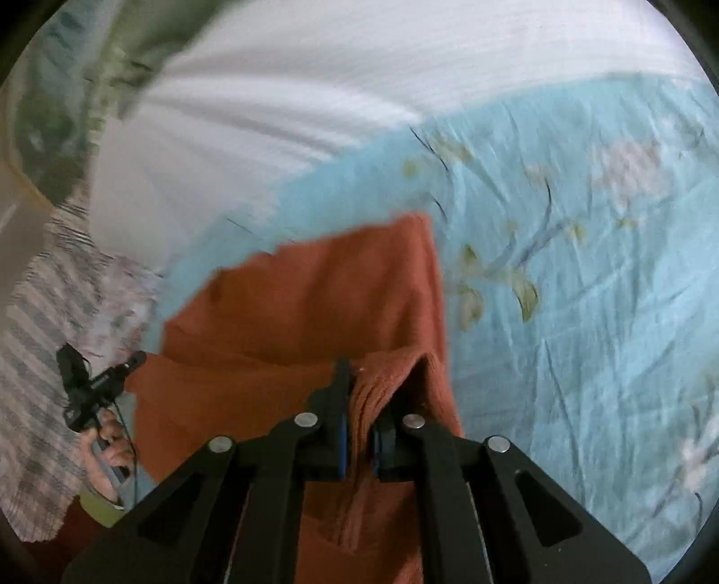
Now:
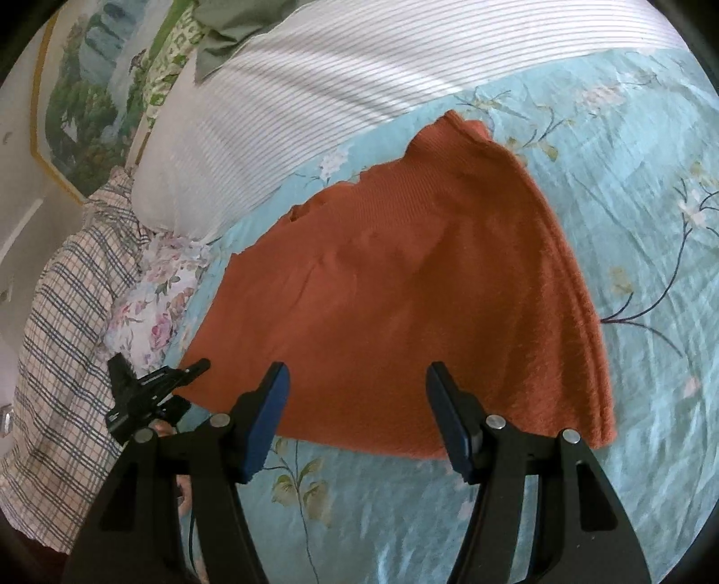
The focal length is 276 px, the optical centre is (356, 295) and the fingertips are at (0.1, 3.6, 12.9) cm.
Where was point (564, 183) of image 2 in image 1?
[530, 369]
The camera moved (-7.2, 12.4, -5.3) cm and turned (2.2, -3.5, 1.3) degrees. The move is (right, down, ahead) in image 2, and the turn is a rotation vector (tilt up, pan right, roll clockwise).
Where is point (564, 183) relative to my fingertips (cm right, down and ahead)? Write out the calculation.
Match in image 1: (530, 369)
Lens distortion: too large to triangulate
Depth ≈ 15.1 cm
Right of the camera ≈ 15.7 cm
Down from the camera ≈ -8.4 cm
From the fingertips = (right, down, depth) - fingertips = (15.7, -8.4, 15.1) - (0.1, 3.6, 12.9) = (15.6, -12.0, 2.2) cm
Is that point where the fingertips would close? no
